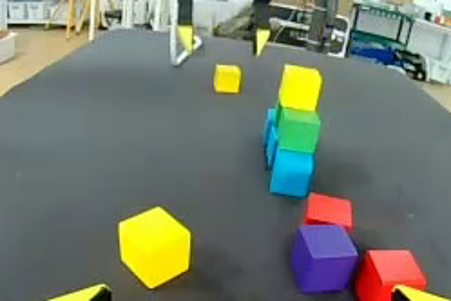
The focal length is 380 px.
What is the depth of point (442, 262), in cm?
26.6
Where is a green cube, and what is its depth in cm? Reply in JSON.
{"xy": [299, 126], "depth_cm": 30.8}
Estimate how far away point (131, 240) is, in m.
0.199
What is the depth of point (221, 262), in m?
0.235
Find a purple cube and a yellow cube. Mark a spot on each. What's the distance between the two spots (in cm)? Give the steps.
Purple cube: at (323, 260), depth ~ 21.0 cm
Yellow cube: at (154, 242), depth ~ 19.6 cm
Offset in the image plane ~ 9.3 cm
Depth offset = 21.0 - 19.6 = 1.4 cm
Straight-line distance = sqrt(offset in the image plane**2 + depth offset**2) = sqrt(9.3**2 + 1.4**2) = 9.4 cm
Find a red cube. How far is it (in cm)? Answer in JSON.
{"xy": [388, 269], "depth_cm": 20.8}
